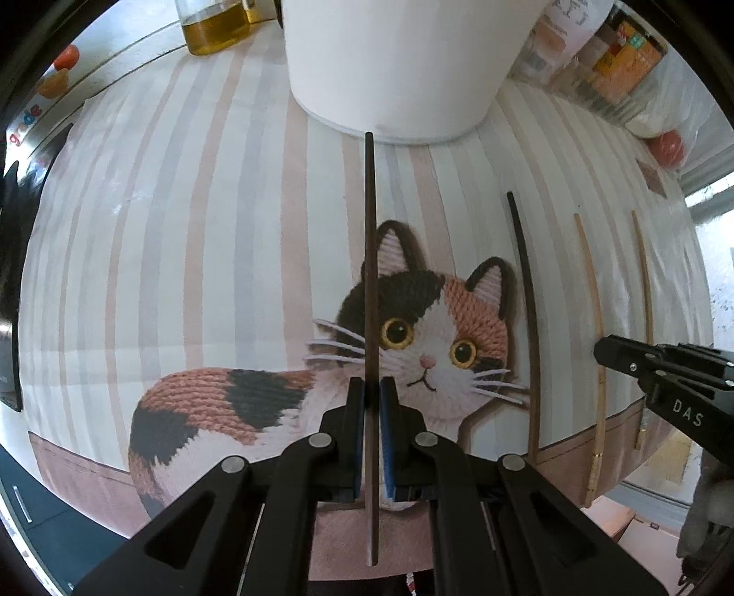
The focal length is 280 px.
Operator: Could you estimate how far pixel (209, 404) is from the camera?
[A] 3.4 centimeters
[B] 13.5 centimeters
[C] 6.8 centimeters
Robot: [B] 13.5 centimeters
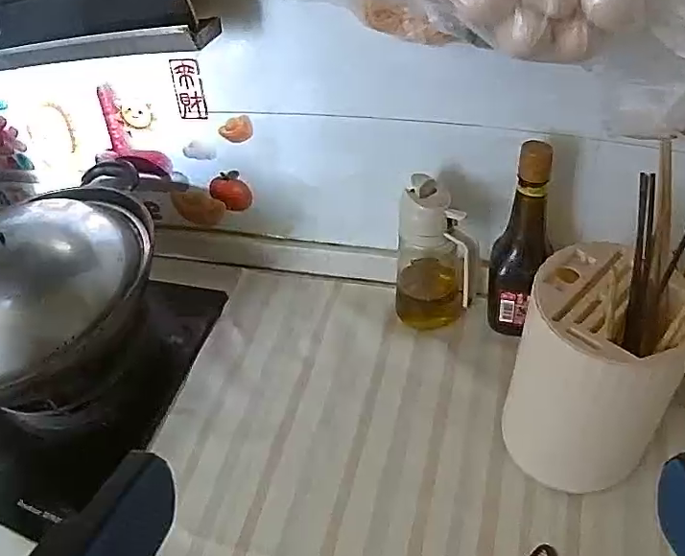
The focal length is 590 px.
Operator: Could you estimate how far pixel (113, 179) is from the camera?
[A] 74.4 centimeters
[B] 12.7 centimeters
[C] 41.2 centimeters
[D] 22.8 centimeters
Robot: [A] 74.4 centimeters
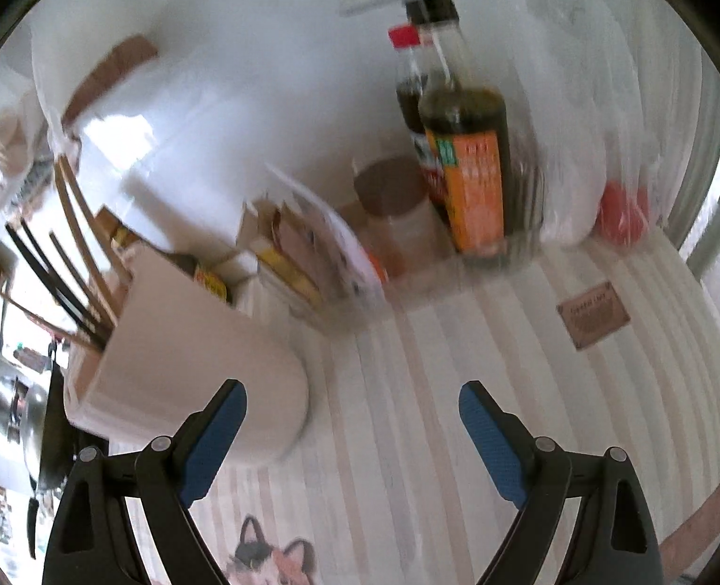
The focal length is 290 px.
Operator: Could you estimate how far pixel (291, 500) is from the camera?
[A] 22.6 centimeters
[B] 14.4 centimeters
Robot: [A] 22.6 centimeters
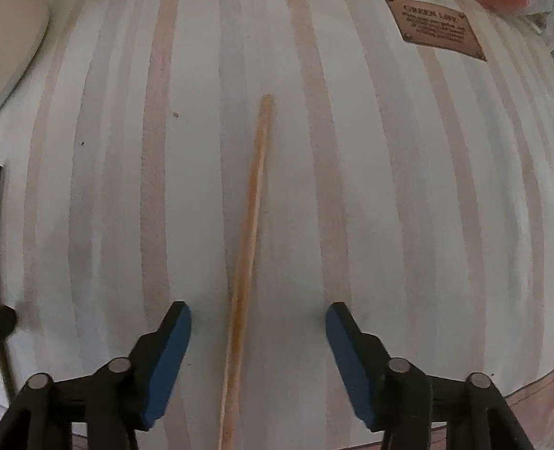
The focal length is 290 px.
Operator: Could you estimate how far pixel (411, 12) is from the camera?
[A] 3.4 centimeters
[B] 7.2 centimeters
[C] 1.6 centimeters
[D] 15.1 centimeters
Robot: [D] 15.1 centimeters
